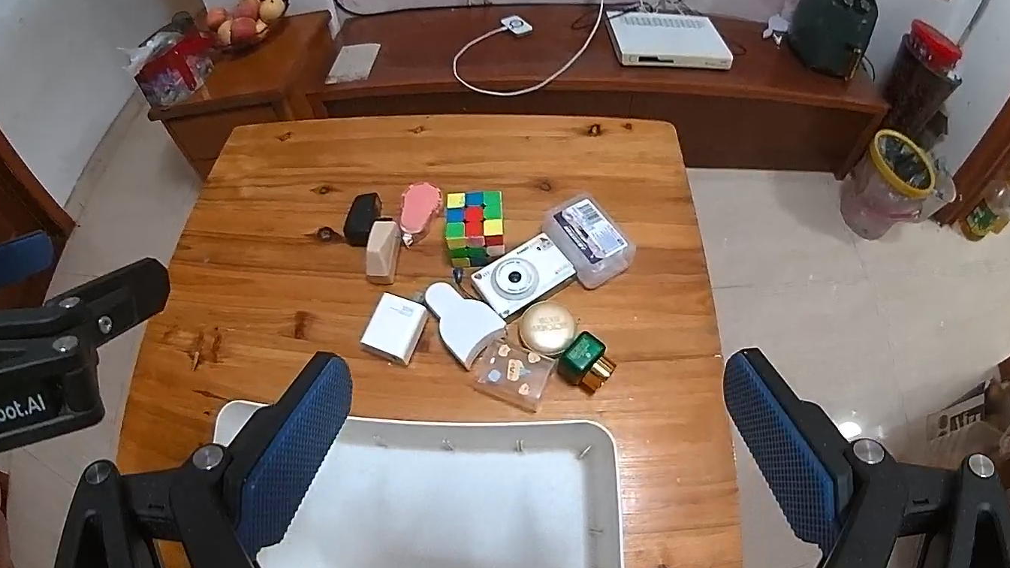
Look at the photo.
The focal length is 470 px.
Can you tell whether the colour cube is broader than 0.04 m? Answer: yes
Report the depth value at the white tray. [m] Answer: 0.301 m
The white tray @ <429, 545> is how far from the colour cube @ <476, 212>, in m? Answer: 0.301 m
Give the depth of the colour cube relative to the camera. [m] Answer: 0.432 m
